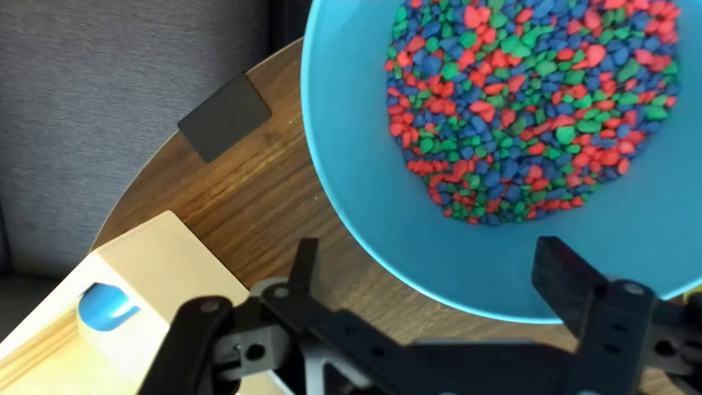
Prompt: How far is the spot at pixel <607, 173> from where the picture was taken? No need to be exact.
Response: I'd say 19 cm.

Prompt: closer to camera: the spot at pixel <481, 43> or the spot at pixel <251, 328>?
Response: the spot at pixel <251, 328>

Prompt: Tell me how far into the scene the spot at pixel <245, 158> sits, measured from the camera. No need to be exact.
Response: It's 23 cm away.

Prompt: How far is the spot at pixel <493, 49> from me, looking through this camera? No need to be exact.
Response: It's about 18 cm away.

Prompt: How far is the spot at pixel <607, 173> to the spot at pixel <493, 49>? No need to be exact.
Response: Around 8 cm.

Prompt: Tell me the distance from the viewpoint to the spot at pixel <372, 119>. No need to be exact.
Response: The depth is 19 cm.

